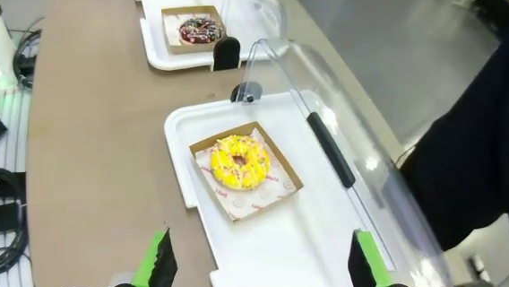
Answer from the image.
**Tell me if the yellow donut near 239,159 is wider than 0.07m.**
yes

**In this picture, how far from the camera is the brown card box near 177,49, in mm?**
630mm

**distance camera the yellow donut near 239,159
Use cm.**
51.9cm

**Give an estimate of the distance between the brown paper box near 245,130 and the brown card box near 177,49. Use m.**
0.239m

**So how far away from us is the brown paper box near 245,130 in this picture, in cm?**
54.5cm

